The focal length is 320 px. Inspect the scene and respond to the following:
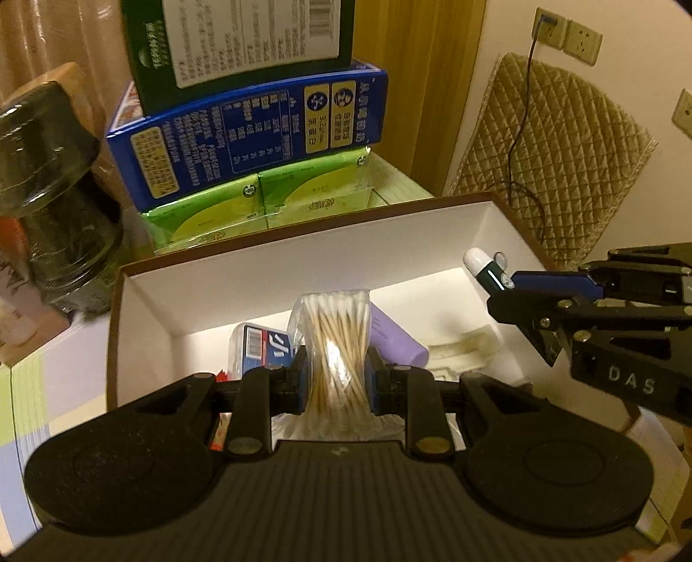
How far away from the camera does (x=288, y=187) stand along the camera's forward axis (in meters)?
0.33

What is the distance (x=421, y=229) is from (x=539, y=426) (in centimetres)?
24.3

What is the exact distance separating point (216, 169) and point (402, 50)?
0.49 metres

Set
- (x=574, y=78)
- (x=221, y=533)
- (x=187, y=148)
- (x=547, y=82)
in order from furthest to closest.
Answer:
(x=547, y=82) → (x=574, y=78) → (x=187, y=148) → (x=221, y=533)

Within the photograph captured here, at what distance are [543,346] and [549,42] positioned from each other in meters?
0.76

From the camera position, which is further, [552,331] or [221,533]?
[552,331]

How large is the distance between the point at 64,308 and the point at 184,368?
0.16 m

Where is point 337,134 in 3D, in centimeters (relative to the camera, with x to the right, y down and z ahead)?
(-0.3, -15.0, 32.0)

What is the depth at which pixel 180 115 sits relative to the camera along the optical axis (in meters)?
0.23

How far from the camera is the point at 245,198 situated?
320mm

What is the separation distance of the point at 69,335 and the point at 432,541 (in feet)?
1.40

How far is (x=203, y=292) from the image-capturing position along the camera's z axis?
260 mm

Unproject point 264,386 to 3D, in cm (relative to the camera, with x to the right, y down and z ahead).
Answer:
(-2.2, 3.2, 8.7)

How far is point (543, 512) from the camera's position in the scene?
35 mm

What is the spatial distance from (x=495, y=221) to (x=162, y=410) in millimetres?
306

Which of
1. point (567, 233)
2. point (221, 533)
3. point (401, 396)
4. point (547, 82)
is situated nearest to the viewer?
point (221, 533)

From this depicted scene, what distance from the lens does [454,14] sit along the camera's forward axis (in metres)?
0.52

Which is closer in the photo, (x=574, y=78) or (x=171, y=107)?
(x=171, y=107)

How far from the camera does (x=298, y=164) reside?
327 millimetres

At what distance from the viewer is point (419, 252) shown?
0.31 m

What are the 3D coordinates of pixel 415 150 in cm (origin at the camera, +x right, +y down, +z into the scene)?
(19.8, -32.7, 78.2)

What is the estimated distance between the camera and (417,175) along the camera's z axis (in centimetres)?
86.3

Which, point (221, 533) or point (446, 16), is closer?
point (221, 533)
